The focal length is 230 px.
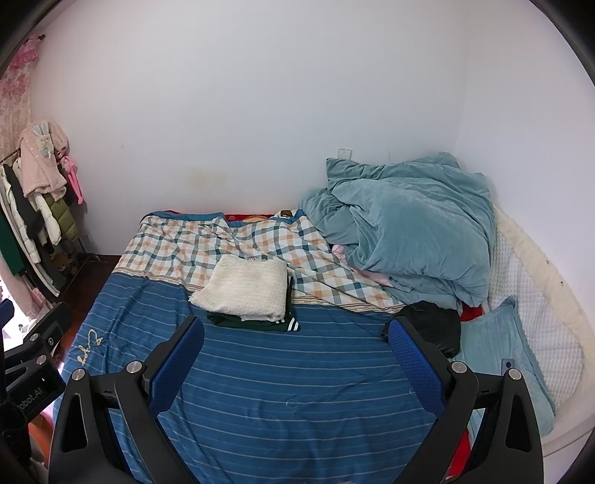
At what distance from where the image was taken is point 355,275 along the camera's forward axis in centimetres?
119.0

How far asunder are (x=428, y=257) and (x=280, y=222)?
35.04 inches

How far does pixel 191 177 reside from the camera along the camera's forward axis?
1.35 meters

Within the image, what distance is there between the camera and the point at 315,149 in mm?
1340

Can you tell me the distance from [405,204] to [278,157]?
32.04 inches

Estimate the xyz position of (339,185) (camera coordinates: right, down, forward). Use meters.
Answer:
(0.250, -0.406, 1.360)

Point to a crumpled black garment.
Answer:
(431, 328)

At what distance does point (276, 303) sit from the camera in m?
1.03

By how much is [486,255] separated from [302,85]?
4.992ft

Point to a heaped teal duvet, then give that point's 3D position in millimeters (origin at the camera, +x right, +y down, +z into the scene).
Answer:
(409,231), at (556, -102, 1050)

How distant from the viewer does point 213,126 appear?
116.2 cm

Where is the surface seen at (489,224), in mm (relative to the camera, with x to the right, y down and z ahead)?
(1319, -186, 1158)

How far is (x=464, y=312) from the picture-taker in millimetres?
1300

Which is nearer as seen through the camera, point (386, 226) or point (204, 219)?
point (386, 226)

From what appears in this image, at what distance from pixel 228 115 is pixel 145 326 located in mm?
1238

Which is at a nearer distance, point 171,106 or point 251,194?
point 171,106

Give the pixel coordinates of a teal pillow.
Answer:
(495,357)

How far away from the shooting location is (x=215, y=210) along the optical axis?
1.54 meters

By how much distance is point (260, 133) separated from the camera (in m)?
1.23
